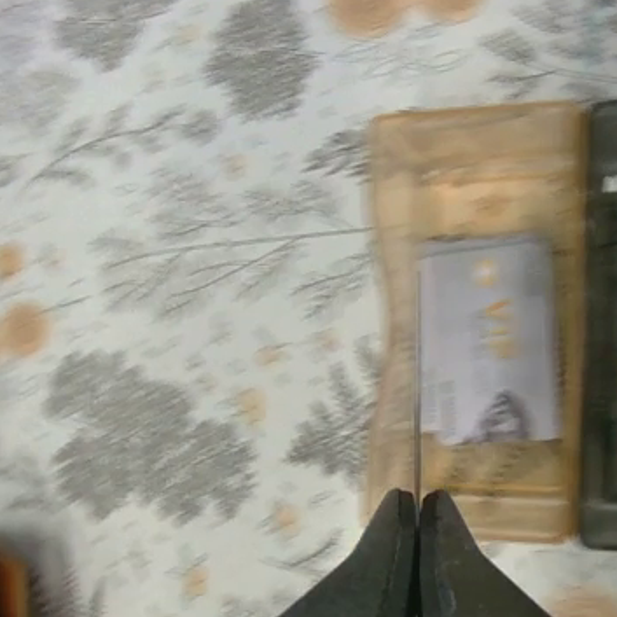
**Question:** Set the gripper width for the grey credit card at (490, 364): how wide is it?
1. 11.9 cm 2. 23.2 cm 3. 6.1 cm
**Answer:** 3

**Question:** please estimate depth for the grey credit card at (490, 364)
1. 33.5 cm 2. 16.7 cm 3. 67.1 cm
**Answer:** 1

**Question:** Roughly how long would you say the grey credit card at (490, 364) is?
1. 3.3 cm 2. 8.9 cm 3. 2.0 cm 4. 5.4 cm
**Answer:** 2

